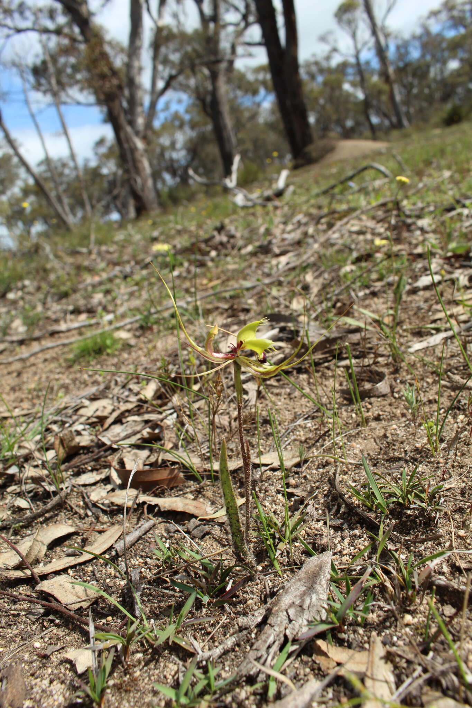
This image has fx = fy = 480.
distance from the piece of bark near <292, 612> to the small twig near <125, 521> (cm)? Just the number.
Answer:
14.1
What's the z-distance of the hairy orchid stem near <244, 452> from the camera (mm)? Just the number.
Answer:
348
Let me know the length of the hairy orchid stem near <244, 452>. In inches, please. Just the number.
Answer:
5.2
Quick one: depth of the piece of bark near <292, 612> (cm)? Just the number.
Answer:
33.8
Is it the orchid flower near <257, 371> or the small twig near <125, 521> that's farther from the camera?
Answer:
small twig
